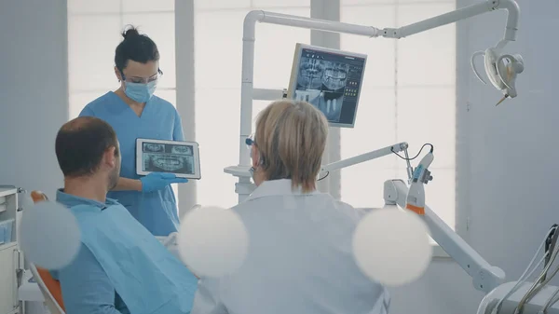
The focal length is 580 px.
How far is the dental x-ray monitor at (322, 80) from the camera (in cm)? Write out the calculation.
Opposite edges: (343, 51), (330, 125)
Real span ≈ 26.7 cm
Apparent span = √((343 - 330)² + (125 - 51)²) = 75 px
Distance from the camera = focal length × real span / apparent span = 580 × 26.7 / 75 = 206.5 cm
